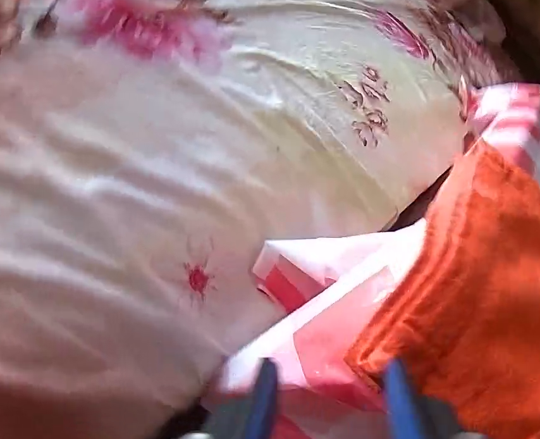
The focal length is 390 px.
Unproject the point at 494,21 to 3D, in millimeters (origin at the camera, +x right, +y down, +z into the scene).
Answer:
(745, -742, 1097)

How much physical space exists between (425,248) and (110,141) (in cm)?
18.5

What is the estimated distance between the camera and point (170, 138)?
247 mm

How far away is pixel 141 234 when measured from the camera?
208 mm

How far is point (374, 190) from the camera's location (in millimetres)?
350

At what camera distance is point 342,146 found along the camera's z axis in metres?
0.35

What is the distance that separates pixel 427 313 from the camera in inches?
4.91

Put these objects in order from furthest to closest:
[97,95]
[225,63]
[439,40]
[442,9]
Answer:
[442,9]
[439,40]
[225,63]
[97,95]

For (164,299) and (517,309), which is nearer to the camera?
(517,309)

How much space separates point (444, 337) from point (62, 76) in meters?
0.26

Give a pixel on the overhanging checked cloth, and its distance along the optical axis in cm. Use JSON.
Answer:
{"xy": [324, 401], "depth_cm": 15.2}

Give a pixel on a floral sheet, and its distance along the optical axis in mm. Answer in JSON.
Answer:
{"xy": [83, 173], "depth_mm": 203}

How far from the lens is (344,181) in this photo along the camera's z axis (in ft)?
1.08

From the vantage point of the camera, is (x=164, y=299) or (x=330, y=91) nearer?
(x=164, y=299)

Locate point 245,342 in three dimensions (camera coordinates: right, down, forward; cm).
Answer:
(-1.6, 7.3, 22.6)

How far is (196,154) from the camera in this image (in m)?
0.25

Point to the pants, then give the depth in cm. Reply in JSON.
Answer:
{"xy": [514, 314], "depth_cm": 13.5}

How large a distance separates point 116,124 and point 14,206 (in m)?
0.08

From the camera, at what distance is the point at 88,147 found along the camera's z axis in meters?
0.21

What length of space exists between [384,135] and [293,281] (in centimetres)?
22.1
